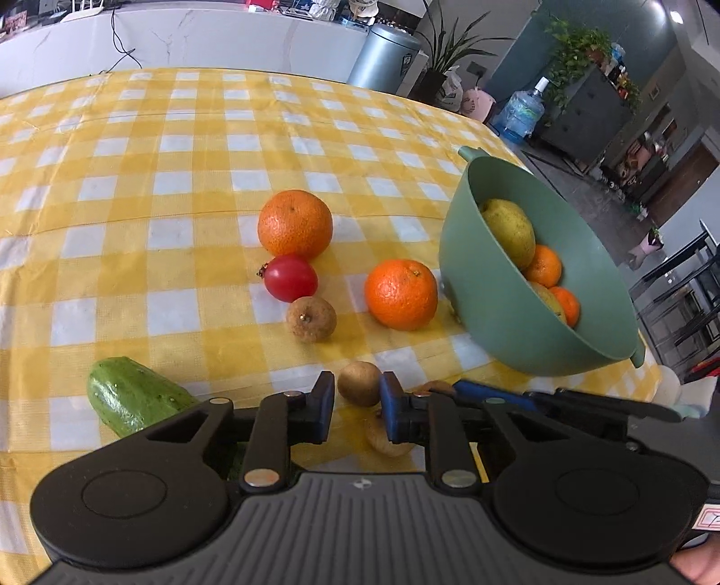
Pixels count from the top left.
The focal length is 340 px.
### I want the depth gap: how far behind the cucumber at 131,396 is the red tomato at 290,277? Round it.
0.08 m

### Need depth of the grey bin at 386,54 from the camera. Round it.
1.21 m

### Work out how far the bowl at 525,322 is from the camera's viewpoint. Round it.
0.18 m

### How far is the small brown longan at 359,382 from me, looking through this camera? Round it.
0.15 m

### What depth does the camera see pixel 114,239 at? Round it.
0.17 m

